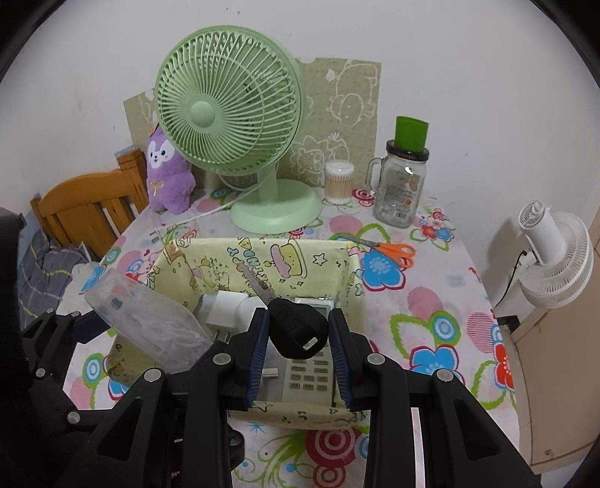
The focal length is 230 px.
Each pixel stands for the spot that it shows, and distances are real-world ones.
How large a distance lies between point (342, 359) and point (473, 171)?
57.9 cm

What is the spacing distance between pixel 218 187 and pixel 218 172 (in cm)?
23.5

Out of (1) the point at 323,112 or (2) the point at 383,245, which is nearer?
(2) the point at 383,245

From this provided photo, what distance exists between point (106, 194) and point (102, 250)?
32.6 centimetres

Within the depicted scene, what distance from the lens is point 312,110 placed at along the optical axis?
0.390m

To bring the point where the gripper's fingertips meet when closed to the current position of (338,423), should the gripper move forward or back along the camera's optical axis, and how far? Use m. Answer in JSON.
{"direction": "back", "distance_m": 0.022}

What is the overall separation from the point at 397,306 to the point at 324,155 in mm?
342

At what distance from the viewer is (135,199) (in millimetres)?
515

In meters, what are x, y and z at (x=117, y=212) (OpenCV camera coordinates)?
(-0.578, -0.144, 0.562)

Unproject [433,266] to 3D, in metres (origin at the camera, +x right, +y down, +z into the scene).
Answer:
(0.207, 0.014, 0.311)

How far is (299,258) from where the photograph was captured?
222 mm

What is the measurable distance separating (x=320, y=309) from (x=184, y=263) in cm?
15.9

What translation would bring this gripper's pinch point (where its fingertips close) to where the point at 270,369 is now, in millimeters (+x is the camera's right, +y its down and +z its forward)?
(-28, 72, 74)

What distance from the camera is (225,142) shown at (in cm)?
24.3

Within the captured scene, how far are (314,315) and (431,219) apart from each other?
0.390 m

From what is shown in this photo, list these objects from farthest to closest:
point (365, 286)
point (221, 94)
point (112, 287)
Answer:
point (365, 286) → point (221, 94) → point (112, 287)

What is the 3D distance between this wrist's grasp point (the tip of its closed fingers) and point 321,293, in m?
0.124

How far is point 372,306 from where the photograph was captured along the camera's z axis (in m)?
0.271

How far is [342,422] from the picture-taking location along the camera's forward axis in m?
0.106

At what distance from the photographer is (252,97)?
195mm

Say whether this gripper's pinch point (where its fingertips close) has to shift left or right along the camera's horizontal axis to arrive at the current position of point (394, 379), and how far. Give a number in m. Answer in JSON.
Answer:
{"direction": "right", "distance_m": 0.031}

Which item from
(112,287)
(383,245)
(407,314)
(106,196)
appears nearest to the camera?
(112,287)

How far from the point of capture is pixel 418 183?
319mm

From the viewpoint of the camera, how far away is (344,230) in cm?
37.8

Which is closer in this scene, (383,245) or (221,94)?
(221,94)

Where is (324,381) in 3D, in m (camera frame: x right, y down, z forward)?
(0.023, 0.111, 0.185)

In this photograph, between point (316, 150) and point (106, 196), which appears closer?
point (316, 150)
